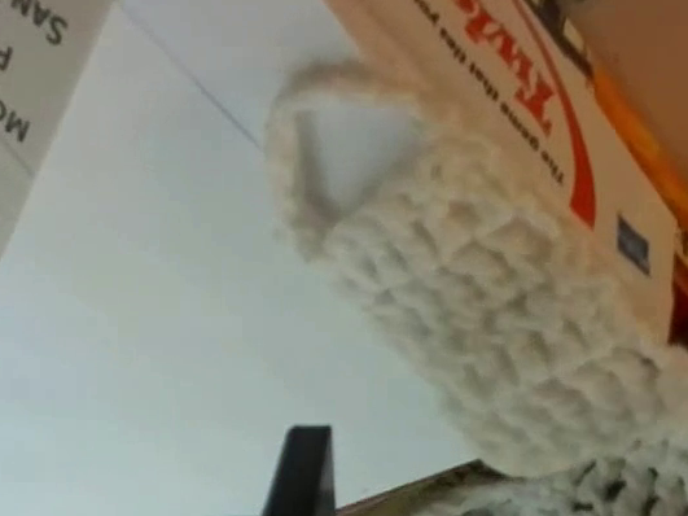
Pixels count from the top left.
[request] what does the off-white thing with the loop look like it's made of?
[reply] Thick knitted or crocheted yarn
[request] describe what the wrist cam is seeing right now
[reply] A chunky off-white knitted or crocheted item with a loop lies on a white surface beside a box with red lettering, with a dark gripper tip at the bottom edge.
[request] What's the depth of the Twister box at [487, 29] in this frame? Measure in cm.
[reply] 18.9 cm
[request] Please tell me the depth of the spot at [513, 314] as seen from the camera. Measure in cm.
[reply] 17.6 cm
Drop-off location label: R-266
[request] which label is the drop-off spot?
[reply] R-266
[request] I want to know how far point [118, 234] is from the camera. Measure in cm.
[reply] 19.3 cm
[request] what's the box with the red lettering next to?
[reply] It's right next to the off-white knitted item.
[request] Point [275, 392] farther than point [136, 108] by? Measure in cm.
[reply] 3.4 cm
